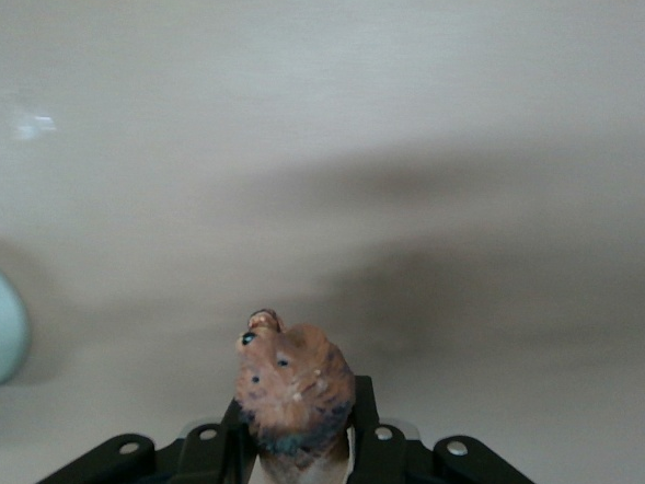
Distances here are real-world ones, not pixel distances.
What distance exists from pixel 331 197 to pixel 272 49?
86 millimetres

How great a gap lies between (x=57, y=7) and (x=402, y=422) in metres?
0.321

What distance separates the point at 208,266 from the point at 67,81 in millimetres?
135

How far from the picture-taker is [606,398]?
0.851 feet

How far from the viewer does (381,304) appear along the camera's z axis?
262mm

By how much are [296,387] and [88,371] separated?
263 millimetres

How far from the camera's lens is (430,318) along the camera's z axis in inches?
10.23

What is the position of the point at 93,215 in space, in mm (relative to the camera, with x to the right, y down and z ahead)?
(-145, -17, 271)

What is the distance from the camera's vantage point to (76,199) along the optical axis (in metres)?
0.270

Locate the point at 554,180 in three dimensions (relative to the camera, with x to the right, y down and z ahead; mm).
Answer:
(126, -34, 226)

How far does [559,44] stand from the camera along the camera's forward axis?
0.681 ft

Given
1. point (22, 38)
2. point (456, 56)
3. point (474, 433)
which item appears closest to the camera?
point (456, 56)

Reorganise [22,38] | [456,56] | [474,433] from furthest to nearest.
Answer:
[474,433] > [22,38] > [456,56]

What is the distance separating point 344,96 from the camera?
229mm

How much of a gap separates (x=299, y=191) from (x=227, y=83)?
0.071 meters

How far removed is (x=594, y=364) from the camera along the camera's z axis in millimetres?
254

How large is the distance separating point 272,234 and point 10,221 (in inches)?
6.92

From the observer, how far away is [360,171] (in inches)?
9.44

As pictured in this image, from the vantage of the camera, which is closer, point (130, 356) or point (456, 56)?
point (456, 56)

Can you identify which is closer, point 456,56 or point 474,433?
point 456,56

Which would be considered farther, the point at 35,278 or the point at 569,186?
the point at 35,278

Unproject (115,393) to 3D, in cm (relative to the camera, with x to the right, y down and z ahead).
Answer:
(-15.0, 11.0, 31.1)

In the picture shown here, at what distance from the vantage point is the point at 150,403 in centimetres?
30.9
